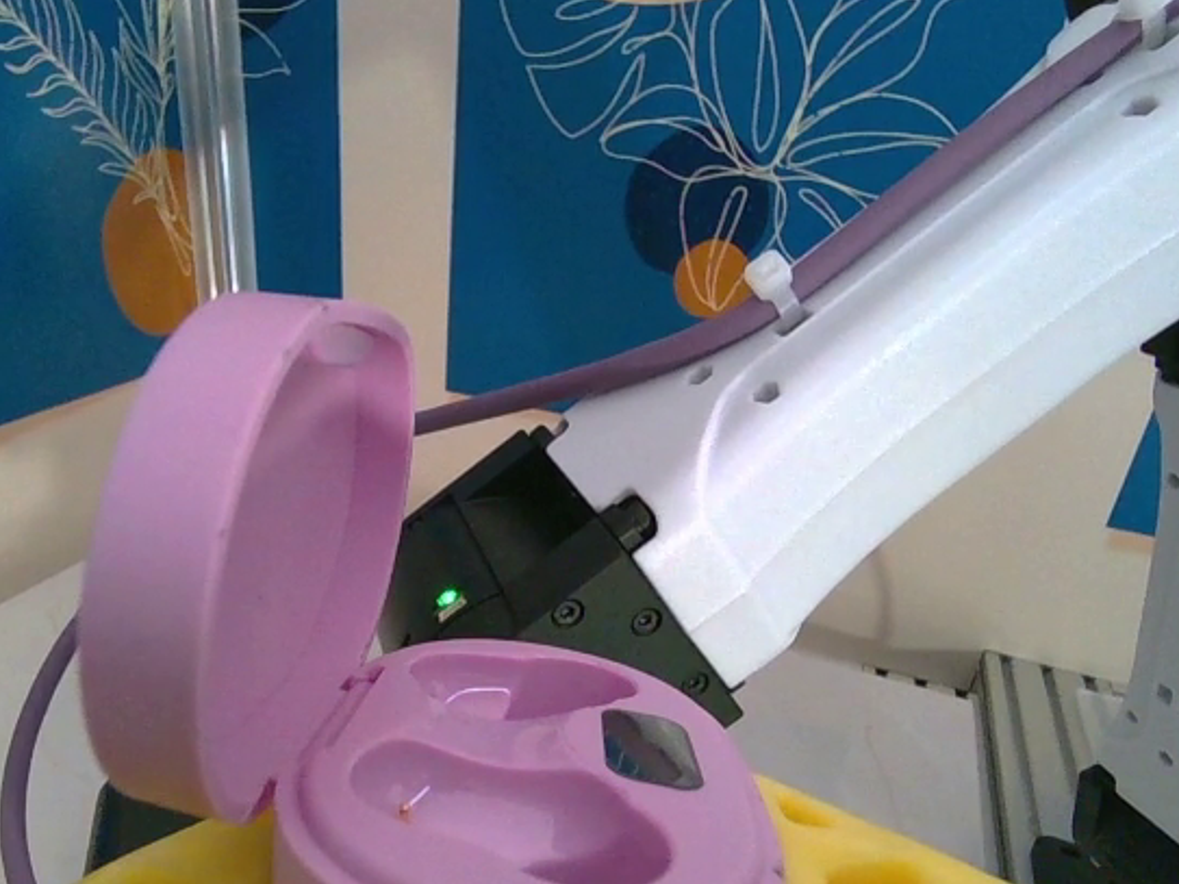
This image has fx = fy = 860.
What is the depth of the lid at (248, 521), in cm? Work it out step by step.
Physical span: about 4.3 cm
Endpoints: (188, 810), (296, 298)
Apparent span = sqrt((296 - 188)^2 + (810 - 298)^2) = 523 px
Depth = focal length * physical span / apparent span = 860 * 4.3 / 523 = 7.1 cm
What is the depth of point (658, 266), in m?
0.675
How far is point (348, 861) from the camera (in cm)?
6.6
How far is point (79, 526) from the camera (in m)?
0.744
